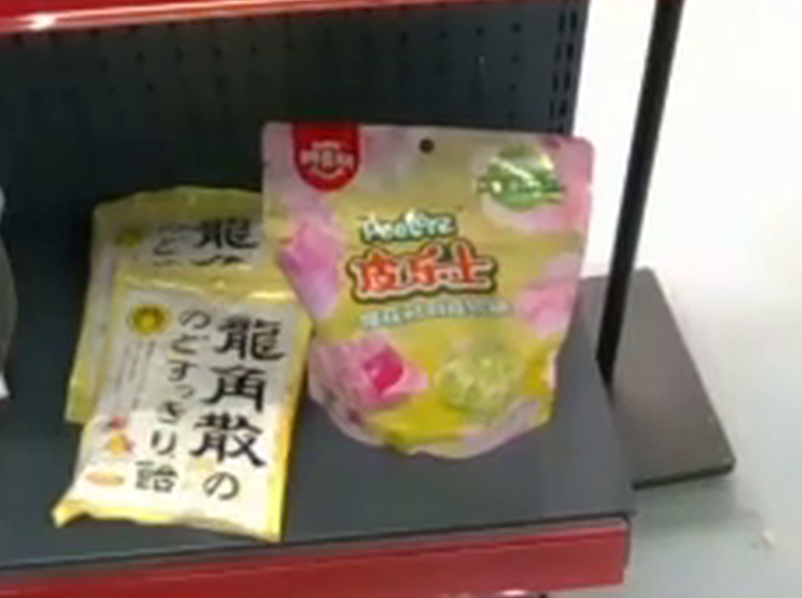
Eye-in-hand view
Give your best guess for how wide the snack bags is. 4.7 inches
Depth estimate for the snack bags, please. 28.1 inches
